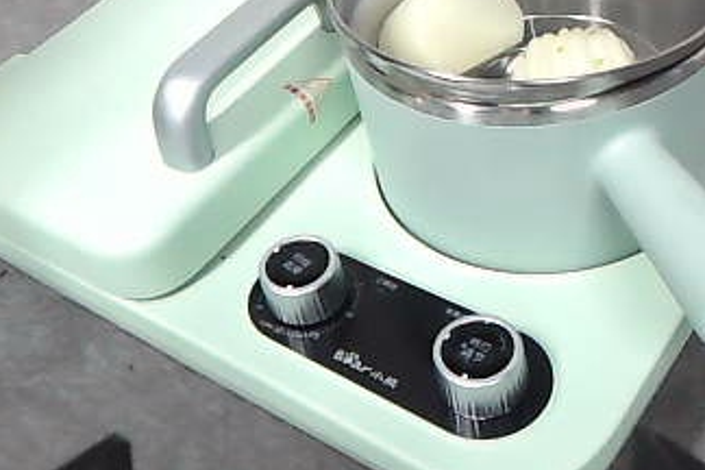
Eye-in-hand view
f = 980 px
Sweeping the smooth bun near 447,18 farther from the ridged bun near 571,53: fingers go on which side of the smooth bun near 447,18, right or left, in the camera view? right
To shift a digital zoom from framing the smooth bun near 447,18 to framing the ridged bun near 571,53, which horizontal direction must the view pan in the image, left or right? right
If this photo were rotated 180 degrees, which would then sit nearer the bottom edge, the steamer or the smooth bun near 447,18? the smooth bun
